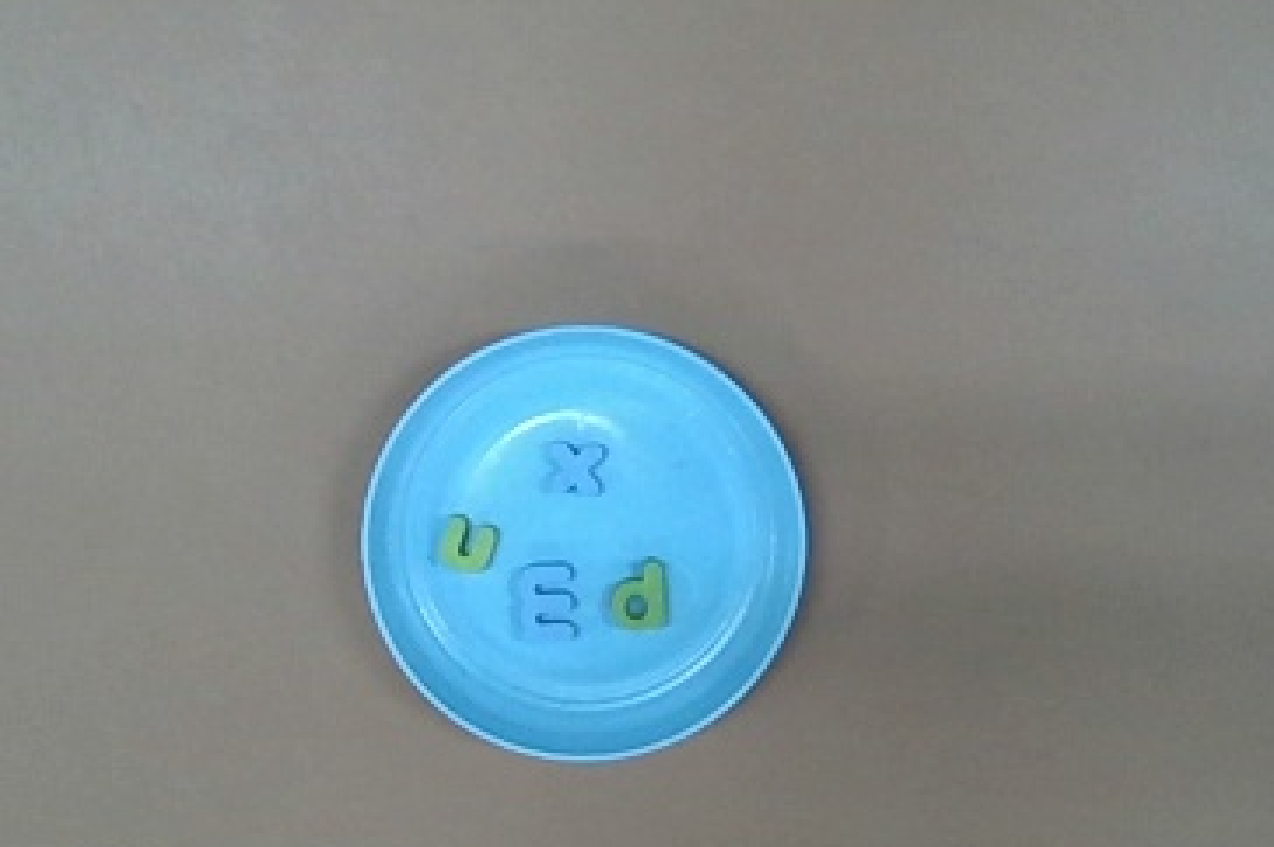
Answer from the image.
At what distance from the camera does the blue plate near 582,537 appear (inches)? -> 24.8
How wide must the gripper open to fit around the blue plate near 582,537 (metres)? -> 0.199
